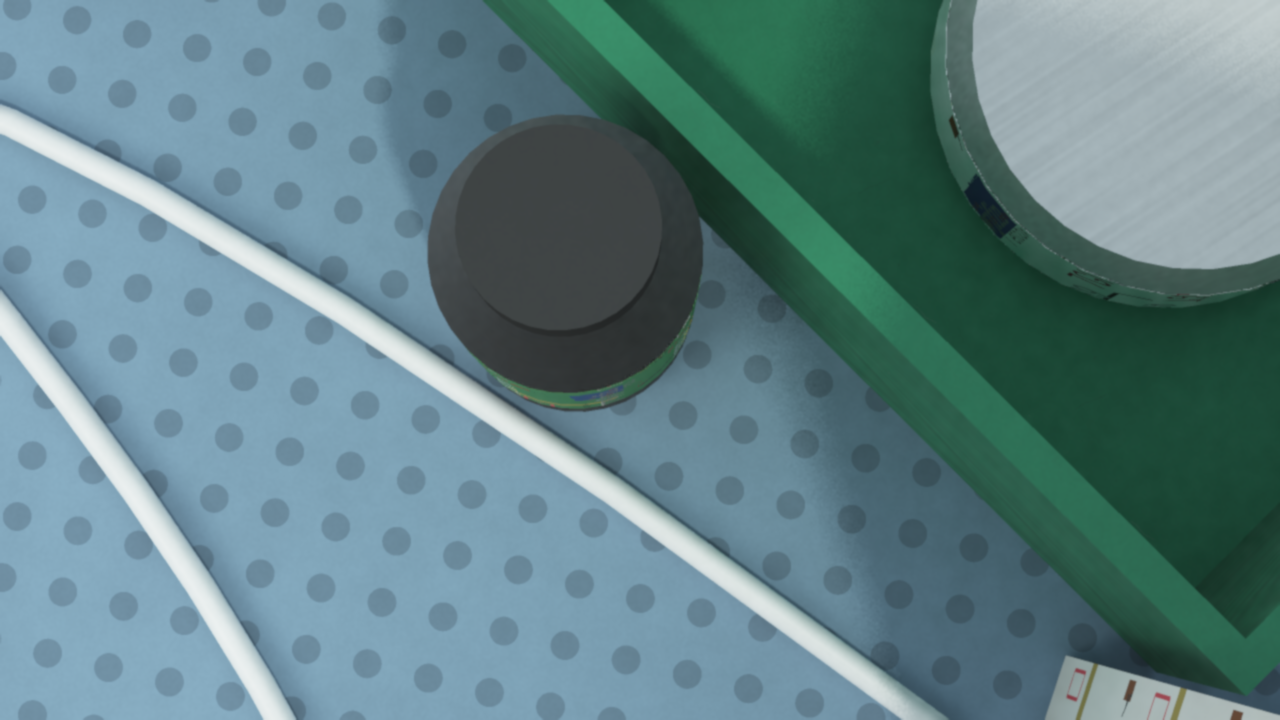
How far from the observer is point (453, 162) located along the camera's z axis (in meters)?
0.505

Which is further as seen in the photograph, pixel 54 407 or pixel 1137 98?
pixel 54 407

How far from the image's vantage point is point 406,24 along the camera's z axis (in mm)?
506

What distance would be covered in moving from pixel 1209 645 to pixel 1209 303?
0.095 meters

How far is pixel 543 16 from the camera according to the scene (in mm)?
452

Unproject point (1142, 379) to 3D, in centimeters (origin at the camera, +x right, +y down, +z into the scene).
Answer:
(9.2, 0.4, 49.9)

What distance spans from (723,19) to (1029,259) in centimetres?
7.2

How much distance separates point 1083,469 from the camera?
49.8cm

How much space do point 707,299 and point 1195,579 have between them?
0.103 meters

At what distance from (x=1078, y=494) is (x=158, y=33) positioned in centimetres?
19.6

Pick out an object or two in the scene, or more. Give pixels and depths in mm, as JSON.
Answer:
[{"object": "bottle", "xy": [567, 260], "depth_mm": 393}]

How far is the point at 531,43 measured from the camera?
0.498m

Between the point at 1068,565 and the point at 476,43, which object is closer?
the point at 1068,565

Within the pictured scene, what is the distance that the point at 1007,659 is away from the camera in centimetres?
49.9

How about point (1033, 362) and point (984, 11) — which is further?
point (1033, 362)

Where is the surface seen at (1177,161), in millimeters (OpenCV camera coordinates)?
(92, -34, 466)

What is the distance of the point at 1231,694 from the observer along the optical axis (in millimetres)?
498

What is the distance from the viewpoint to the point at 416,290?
50.3 centimetres
